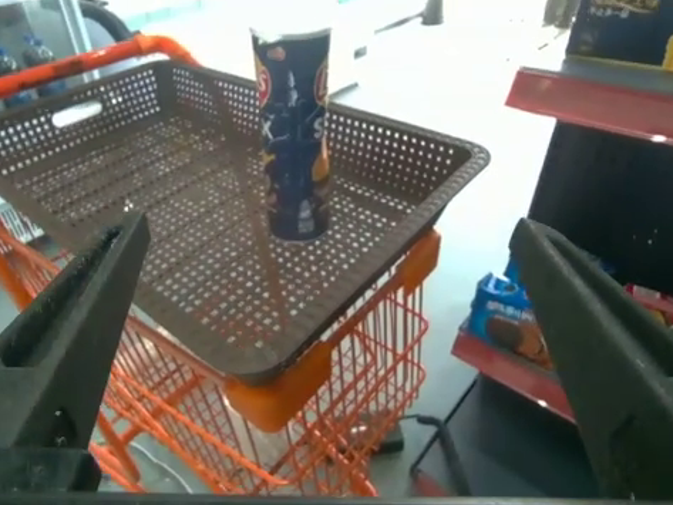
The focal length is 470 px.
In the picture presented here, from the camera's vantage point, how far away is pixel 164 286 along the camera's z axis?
1.416 feet

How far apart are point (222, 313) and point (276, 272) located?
0.225ft

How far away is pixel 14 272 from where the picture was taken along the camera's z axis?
511mm

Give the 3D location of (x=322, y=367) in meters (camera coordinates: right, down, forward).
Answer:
(-0.012, 0.088, 0.357)

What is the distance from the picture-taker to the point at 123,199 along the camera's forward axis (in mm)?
532

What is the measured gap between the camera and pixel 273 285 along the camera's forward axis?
438 millimetres

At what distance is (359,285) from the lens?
334 mm

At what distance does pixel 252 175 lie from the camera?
57.5 centimetres

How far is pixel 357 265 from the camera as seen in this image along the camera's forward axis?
346 millimetres

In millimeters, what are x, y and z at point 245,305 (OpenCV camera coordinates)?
(-84, 48, 419)

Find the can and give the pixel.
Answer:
(293, 130)

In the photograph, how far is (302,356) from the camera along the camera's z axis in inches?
13.21

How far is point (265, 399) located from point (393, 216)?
265mm
